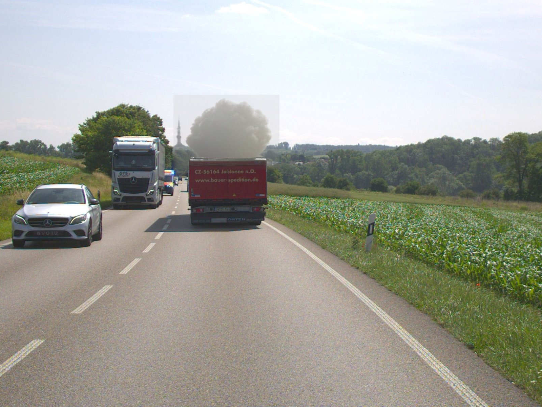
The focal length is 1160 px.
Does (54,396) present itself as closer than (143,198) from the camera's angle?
Yes

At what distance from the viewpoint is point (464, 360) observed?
9.92 meters

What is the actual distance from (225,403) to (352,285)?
30.5 ft

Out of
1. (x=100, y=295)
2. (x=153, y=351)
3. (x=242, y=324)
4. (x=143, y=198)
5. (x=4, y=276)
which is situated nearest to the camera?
(x=153, y=351)

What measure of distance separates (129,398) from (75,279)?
10065 mm

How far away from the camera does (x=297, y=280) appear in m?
18.0

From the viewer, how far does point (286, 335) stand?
1152 centimetres

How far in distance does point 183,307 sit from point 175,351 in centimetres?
347

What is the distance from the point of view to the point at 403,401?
8.18m

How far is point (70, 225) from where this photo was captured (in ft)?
90.2

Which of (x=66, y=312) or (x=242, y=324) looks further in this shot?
(x=66, y=312)

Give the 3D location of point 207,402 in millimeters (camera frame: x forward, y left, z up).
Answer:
(8072, 439, -1372)

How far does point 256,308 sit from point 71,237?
48.0 ft

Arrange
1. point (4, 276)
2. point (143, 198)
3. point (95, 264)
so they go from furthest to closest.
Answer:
point (143, 198), point (95, 264), point (4, 276)

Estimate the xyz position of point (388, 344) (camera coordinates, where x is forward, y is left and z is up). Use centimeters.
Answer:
(1109, -112, -133)

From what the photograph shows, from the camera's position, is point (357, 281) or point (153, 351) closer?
point (153, 351)

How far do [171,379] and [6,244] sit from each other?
63.7 feet

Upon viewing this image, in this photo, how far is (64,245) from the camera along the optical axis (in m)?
27.4

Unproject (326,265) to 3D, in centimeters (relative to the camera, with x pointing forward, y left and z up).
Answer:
(2135, -101, -112)

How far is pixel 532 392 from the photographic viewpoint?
847 centimetres

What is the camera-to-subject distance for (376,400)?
27.2 feet

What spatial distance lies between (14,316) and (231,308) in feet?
8.40

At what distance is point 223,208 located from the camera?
36.6m
